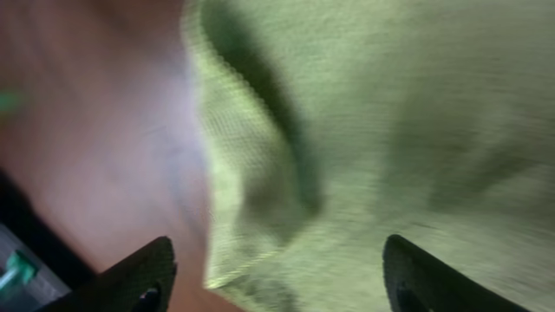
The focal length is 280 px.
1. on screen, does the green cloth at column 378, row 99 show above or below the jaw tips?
above
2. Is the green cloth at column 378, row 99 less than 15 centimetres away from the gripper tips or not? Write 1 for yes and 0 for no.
1
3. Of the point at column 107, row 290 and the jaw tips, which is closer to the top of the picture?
the jaw tips
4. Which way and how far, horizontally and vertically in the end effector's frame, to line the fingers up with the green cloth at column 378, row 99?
right by 3.8 centimetres, up by 4.7 centimetres
